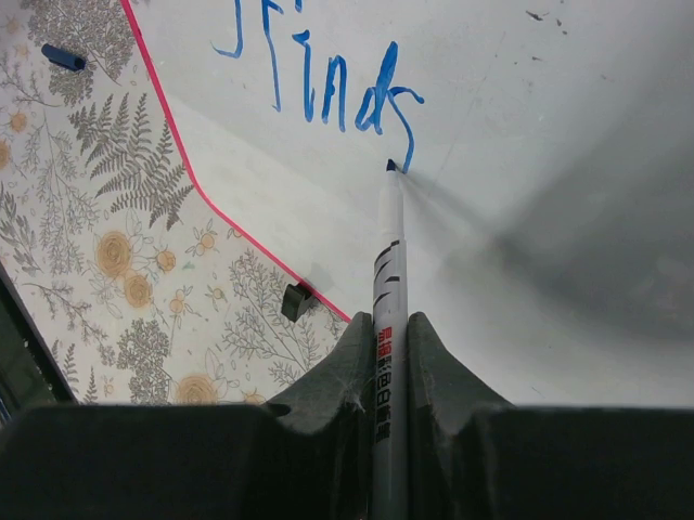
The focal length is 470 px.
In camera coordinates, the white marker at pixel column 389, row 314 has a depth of 123 millimeters.
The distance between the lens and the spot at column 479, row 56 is 112 millimeters.
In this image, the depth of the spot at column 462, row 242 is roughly 166 millimeters.
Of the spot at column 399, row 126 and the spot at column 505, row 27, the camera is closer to the spot at column 505, row 27.
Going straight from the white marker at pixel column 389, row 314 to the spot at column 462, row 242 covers 56 millimeters.
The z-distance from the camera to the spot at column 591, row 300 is 140 millimeters.
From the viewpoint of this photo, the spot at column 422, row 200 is 167 millimeters away.
